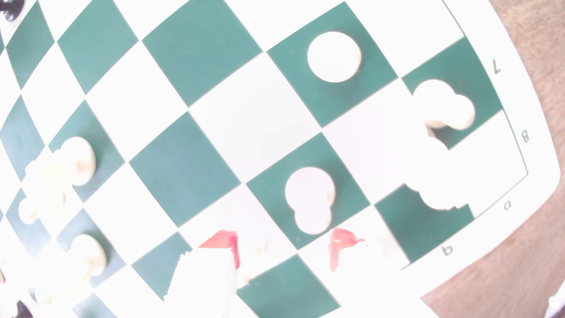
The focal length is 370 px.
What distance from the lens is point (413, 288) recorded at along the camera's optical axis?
0.157 m

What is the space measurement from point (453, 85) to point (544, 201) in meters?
0.086

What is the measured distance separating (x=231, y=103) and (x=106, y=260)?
0.332 feet

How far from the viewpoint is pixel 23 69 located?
0.126 m

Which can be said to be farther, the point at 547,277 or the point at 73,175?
the point at 547,277

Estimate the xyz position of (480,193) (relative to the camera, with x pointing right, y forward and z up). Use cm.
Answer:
(8.3, 14.5, -1.2)

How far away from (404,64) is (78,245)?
16.8 cm

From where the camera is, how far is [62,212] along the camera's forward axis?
0.479 ft

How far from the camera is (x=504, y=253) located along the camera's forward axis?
154 mm

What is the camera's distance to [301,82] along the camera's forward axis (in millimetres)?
132

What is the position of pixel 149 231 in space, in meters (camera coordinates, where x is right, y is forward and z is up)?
(-0.065, 0.148, -0.029)

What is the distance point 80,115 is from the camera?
0.134 m

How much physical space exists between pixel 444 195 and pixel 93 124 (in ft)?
0.453

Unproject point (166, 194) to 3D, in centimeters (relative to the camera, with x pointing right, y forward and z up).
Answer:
(-5.4, 14.3, -1.2)

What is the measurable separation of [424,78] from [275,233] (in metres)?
0.087

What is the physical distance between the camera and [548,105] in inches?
5.29

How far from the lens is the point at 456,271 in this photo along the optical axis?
0.509 feet

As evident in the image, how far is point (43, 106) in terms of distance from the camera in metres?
0.132

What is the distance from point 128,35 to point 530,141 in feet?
0.610
